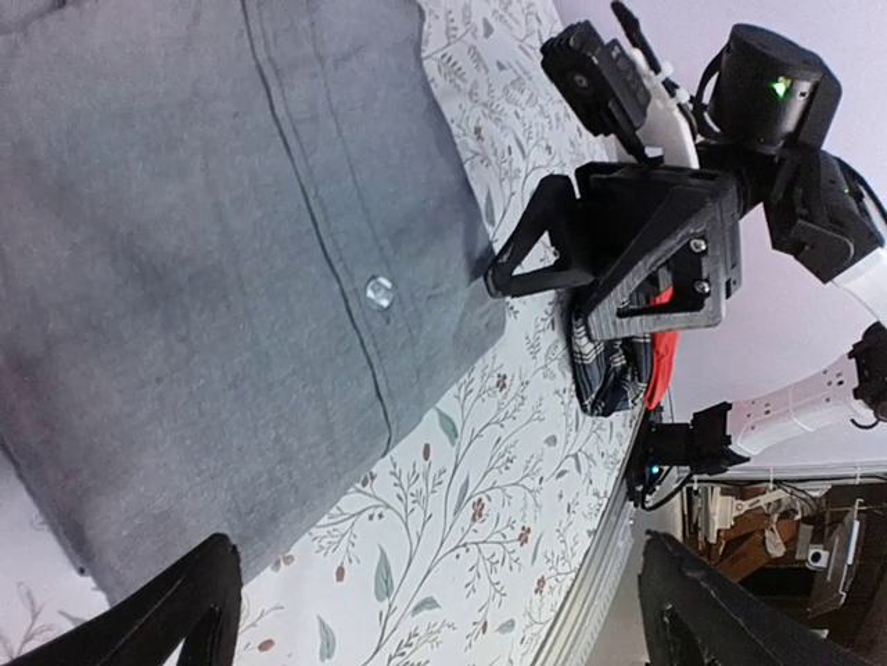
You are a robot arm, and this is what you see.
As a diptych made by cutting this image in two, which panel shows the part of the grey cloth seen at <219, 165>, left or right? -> Left
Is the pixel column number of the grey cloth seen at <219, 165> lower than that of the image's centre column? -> Yes
